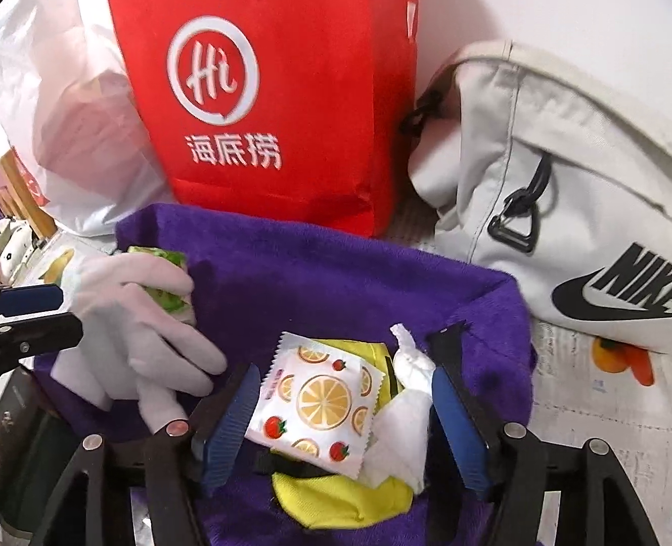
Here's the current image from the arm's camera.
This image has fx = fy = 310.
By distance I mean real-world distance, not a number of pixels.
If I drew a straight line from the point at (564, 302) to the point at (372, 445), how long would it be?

16 cm

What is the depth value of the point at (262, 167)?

22 cm

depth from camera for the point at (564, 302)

17 cm

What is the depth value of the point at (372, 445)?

13 cm

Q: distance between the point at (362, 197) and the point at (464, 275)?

9 cm

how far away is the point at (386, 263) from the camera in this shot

22 cm

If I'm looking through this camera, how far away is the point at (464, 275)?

19 cm

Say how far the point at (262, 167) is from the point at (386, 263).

11 cm

